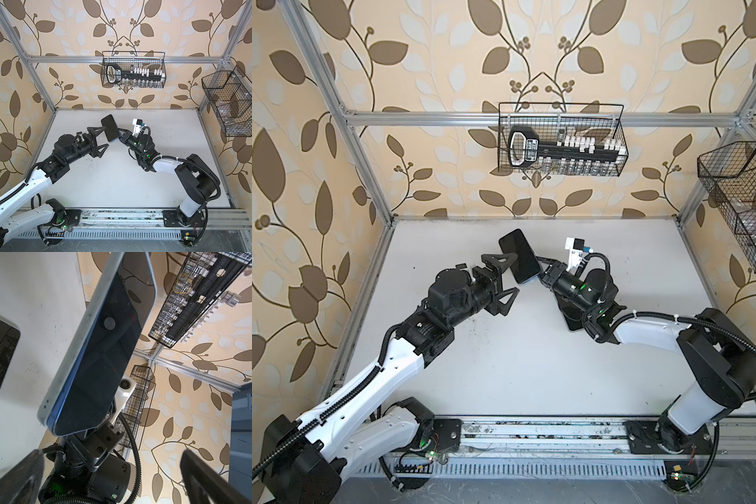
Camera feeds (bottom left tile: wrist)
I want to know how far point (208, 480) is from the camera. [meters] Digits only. 0.07
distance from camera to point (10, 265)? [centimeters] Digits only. 25
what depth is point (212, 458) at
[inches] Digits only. 31
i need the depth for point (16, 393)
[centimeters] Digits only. 37
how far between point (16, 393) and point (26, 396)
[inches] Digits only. 2
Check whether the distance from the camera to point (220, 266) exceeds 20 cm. Yes.
